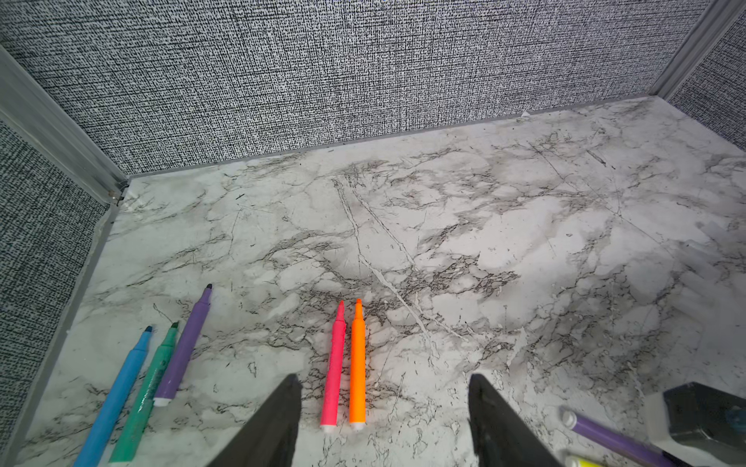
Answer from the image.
Relative to where the gripper currently aims, the teal pen seen at x=128, y=443 lies 23.0 centimetres to the left and 17.4 centimetres down.
The forward distance from the fingertips along the approach axis to the bare-tipped purple pen seen at x=182, y=354 is 13.2 centimetres.
The side of the gripper that the blue pen seen at x=102, y=429 is on is the left.
Measured along the approach axis, the fingertips are short of the blue pen seen at x=102, y=429 by 7.8 centimetres.
Relative to the end effector, the pink pen seen at x=338, y=329 falls on the left.
